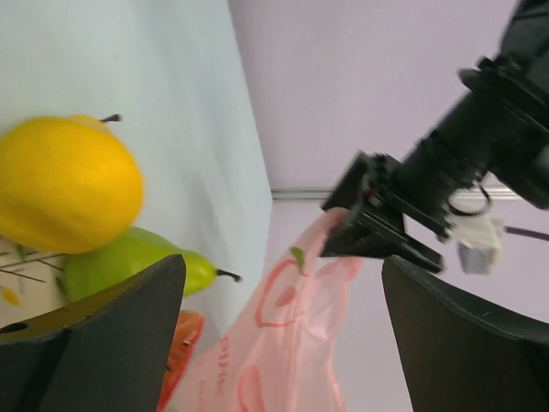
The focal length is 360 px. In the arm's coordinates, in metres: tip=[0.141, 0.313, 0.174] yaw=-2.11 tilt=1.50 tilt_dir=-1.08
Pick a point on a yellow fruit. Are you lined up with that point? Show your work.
Yellow fruit: at (66, 181)
Where the gripper would land if lowered straight down: left of the image
Offset right in the image ≈ -0.007 m (measured parallel to the ground, though from here the point appears right of the landing spot)
Offset up in the image ≈ 0.038 m
Image right, in the arm's axes = (cos(yaw), sin(yaw)) = (cos(-2.11), sin(-2.11)) = (-0.513, -0.858)
Image up, in the arm's axes = (-sin(yaw), cos(yaw)) = (0.858, -0.513)
Move = offset right * image right + offset up * image up = -0.007 * (-0.513, -0.858) + 0.038 * (0.858, -0.513) = (0.036, -0.013) m
New position = tip + move = (0.141, 0.313) + (0.036, -0.013) = (0.177, 0.300) m
Distance to move = sqrt(0.036^2 + (-0.013)^2) = 0.038 m
Lined up (within 0.02 m)? 0.038 >= 0.02, so no
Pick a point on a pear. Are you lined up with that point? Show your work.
Pear: at (94, 271)
Where the gripper would land if lowered straight down: left of the image
Offset right in the image ≈ 0.050 m
Offset up in the image ≈ -0.003 m
Image right, in the arm's axes = (cos(yaw), sin(yaw)) = (cos(-2.11), sin(-2.11)) = (-0.513, -0.858)
Image up, in the arm's axes = (-sin(yaw), cos(yaw)) = (0.858, -0.513)
Move = offset right * image right + offset up * image up = 0.050 * (-0.513, -0.858) + (-0.003) * (0.858, -0.513) = (-0.028, -0.041) m
New position = tip + move = (0.141, 0.313) + (-0.028, -0.041) = (0.113, 0.272) m
Distance to move = sqrt((-0.028)^2 + (-0.041)^2) = 0.050 m
Lined up (within 0.02 m)? 0.050 >= 0.02, so no
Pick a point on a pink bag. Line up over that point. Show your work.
Pink bag: at (264, 384)
Where the gripper would land if lowered straight down: left of the image
Offset right in the image ≈ 0.163 m
Offset up in the image ≈ -0.098 m
Image right, in the arm's axes = (cos(yaw), sin(yaw)) = (cos(-2.11), sin(-2.11)) = (-0.513, -0.858)
Image up, in the arm's axes = (-sin(yaw), cos(yaw)) = (0.858, -0.513)
Move = offset right * image right + offset up * image up = 0.163 * (-0.513, -0.858) + (-0.098) * (0.858, -0.513) = (-0.168, -0.090) m
New position = tip + move = (0.141, 0.313) + (-0.168, -0.090) = (-0.027, 0.223) m
Distance to move = sqrt((-0.168)^2 + (-0.090)^2) = 0.191 m
Lined up before the move (within 0.02 m)? 0.191 >= 0.02, so no
